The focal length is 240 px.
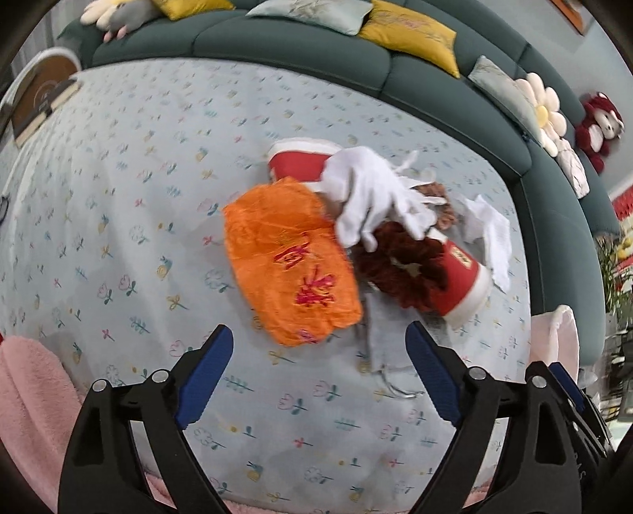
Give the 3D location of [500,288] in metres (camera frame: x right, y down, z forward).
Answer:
(0.257, 0.044, 0.270)

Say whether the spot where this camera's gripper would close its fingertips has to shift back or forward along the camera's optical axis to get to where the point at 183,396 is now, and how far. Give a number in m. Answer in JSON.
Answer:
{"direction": "back", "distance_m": 0.068}

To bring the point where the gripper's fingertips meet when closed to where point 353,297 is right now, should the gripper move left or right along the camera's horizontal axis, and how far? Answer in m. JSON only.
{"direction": "right", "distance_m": 0.028}

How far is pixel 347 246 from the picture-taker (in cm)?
19.1

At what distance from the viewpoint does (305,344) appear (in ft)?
0.630

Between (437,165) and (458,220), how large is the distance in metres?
0.104

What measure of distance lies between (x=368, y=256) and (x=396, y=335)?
0.080m

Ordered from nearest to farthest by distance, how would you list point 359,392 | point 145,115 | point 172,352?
1. point 172,352
2. point 359,392
3. point 145,115

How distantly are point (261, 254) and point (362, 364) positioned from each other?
0.128m

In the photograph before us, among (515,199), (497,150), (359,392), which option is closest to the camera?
(359,392)

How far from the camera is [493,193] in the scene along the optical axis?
13.78 inches

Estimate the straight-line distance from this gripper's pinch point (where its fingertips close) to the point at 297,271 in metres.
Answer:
0.059

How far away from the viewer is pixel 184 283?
18.7 cm

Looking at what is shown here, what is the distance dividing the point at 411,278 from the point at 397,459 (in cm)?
18.0

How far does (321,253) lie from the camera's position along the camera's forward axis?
0.188 meters

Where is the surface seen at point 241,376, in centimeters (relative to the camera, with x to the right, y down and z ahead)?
(-6.0, 9.5, 17.1)

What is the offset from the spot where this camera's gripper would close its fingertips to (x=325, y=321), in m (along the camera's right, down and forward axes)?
(0.006, 0.013, 0.045)

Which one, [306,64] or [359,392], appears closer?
[359,392]

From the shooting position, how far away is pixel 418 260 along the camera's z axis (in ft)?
0.639

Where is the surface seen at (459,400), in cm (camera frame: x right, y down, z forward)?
(4.7, 4.7, 6.0)

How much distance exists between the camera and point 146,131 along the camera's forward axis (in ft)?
0.770

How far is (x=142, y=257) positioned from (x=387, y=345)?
241mm

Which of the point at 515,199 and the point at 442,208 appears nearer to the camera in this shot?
the point at 442,208

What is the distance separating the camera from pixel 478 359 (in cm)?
22.3

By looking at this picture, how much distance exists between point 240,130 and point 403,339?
30.1 centimetres

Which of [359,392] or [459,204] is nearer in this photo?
[359,392]

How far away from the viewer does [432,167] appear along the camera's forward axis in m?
0.325
